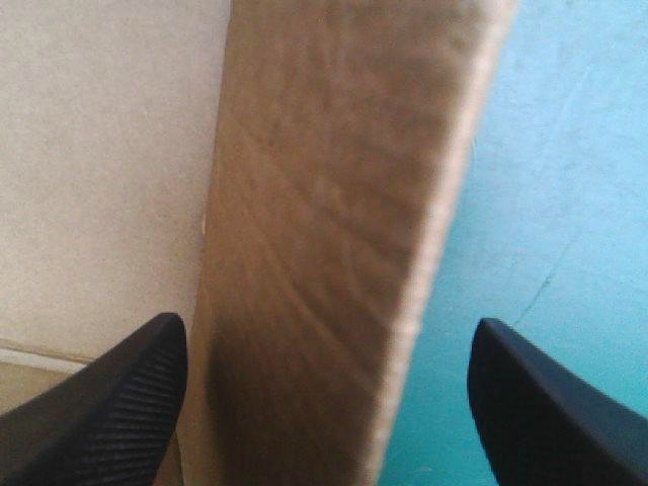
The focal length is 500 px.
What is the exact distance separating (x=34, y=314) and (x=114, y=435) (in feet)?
0.339

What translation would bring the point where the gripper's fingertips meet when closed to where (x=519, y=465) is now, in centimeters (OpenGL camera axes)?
(3.6, -1.4, 2.7)

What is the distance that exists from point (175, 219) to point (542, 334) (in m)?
0.125

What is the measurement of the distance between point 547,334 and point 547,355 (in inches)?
2.95

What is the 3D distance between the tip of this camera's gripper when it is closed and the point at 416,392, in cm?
6.7

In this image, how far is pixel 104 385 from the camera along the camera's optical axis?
0.085 metres

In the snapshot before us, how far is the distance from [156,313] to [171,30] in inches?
3.50

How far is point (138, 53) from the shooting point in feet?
0.470

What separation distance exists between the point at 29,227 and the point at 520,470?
0.496ft

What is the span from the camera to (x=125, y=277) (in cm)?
16.3

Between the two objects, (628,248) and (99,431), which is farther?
(628,248)

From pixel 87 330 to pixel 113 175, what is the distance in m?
0.055

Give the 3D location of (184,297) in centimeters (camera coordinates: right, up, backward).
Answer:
(-4.5, -2.6, -16.5)

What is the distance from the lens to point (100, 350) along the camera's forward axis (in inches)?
6.74

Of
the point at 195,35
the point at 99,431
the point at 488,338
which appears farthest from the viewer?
the point at 195,35

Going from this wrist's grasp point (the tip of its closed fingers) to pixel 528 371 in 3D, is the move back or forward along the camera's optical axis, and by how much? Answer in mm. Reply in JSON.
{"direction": "back", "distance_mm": 30}

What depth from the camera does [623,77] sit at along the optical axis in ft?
0.471

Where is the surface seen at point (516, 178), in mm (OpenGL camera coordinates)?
(59, 12, -153)

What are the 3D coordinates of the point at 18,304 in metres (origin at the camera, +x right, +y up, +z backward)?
(-0.100, -0.028, -0.167)

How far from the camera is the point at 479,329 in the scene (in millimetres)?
115

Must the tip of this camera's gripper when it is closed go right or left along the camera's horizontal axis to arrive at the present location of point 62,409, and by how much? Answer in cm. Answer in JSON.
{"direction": "left", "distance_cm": 4.1}

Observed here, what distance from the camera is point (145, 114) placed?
0.486 feet

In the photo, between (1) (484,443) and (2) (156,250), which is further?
(2) (156,250)

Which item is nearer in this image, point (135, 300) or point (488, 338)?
point (488, 338)

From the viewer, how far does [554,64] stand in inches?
5.62

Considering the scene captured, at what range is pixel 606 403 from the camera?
8.3 cm

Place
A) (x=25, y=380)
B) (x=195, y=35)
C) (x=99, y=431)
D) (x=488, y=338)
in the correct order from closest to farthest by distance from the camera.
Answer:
1. (x=99, y=431)
2. (x=488, y=338)
3. (x=195, y=35)
4. (x=25, y=380)
